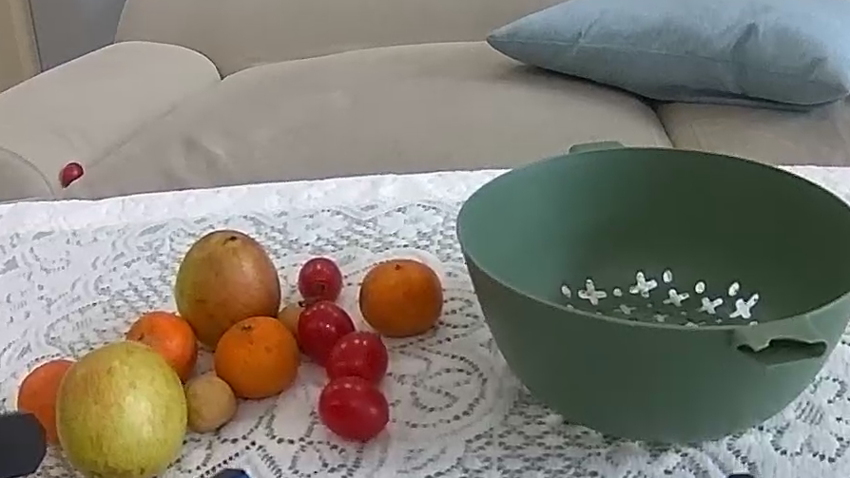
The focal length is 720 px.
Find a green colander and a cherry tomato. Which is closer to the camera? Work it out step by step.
Green colander: at (658, 292), depth ≈ 41.6 cm
Cherry tomato: at (352, 408), depth ≈ 31.4 cm
Comparison: 31.4 < 41.6
Answer: cherry tomato
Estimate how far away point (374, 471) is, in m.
0.308
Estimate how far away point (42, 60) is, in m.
2.512
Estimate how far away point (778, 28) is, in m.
0.694
